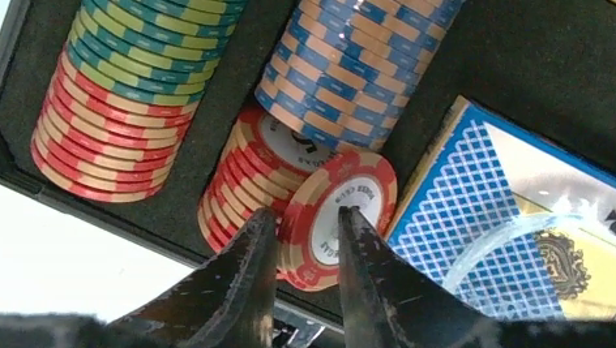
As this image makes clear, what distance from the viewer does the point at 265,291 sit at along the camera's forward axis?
0.090 metres

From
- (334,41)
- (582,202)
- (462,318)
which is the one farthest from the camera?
(582,202)

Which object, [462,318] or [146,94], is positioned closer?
[462,318]

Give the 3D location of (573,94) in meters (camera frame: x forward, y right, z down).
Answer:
(0.158, 0.076, -0.023)

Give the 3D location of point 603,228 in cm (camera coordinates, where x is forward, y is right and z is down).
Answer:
(16.0, 8.5, 1.6)

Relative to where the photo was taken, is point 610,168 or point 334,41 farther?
point 610,168

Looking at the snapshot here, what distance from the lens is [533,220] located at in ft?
0.522

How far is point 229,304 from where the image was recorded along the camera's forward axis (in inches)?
3.33

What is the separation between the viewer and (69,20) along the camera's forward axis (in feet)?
0.495

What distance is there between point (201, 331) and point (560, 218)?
12.2cm

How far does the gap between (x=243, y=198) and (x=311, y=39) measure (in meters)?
0.047

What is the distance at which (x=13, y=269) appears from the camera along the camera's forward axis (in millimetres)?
232

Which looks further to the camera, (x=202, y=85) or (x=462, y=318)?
(x=202, y=85)

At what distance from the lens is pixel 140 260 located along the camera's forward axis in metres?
0.232

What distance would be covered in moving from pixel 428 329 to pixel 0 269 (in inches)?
8.44

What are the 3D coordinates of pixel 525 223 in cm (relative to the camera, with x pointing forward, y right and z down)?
(15.9, 6.2, 1.4)

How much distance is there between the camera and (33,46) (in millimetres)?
153

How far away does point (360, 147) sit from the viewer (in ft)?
0.486

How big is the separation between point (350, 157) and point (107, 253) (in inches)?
5.17

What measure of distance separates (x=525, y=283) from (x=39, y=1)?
0.157 meters

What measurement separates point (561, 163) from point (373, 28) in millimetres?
67

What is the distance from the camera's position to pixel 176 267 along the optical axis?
233 millimetres

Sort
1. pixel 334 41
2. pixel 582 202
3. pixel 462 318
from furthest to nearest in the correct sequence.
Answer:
1. pixel 582 202
2. pixel 334 41
3. pixel 462 318
